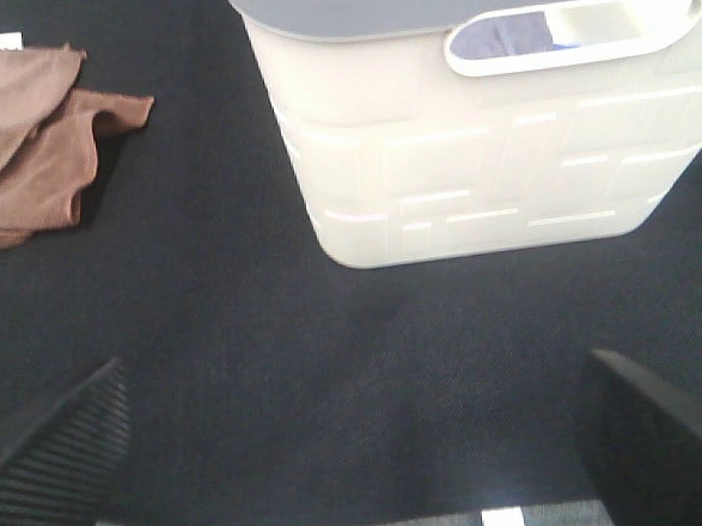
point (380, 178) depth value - 28.6 cm.
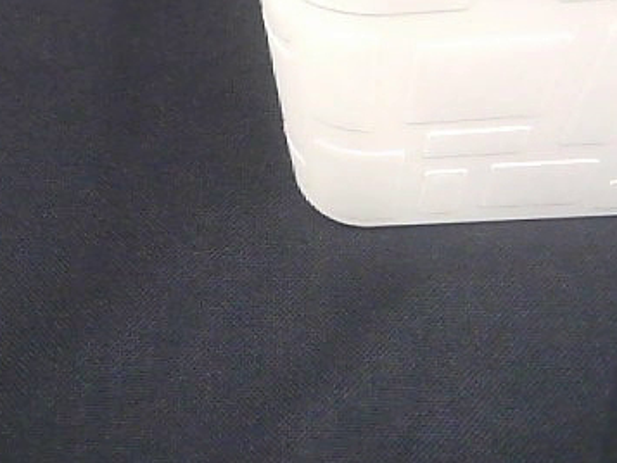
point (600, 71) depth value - 27.7 cm.
